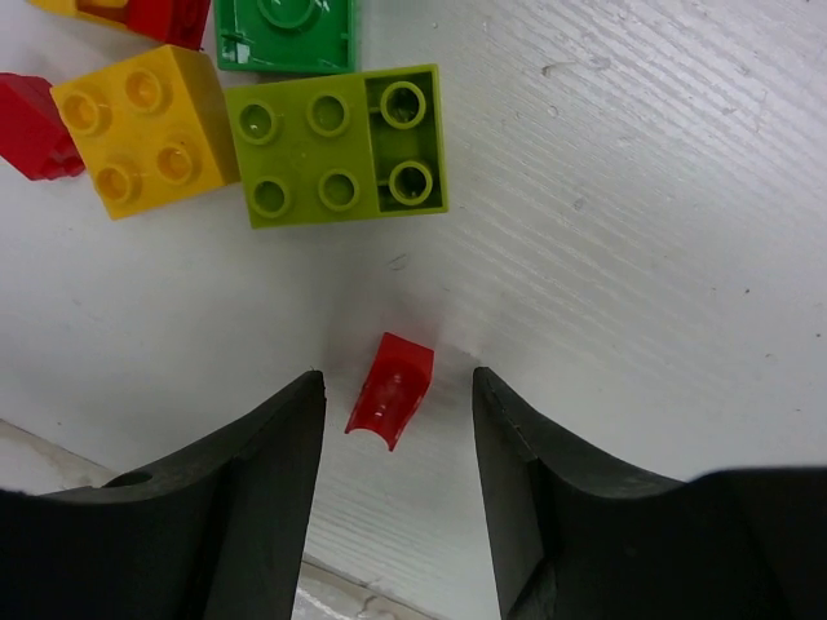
**Looking at the lime brick at 339,145, how wide is it? (in centimeters) Tell me briefly.**
Just about 3.0 cm.

**Sanity check: how long is the lime brick at 339,145 really? (in centimeters) Tell me briefly.**
Roughly 4.6 cm at its longest.

**how long the red lego at 392,388 is? (in centimeters) Answer in a sentence.**
I'd put the red lego at 392,388 at 2.8 cm.

**I want to know how far the lime brick at 339,145 is from the camera. (in centimeters) Tell me briefly.**
Approximately 11.2 cm.

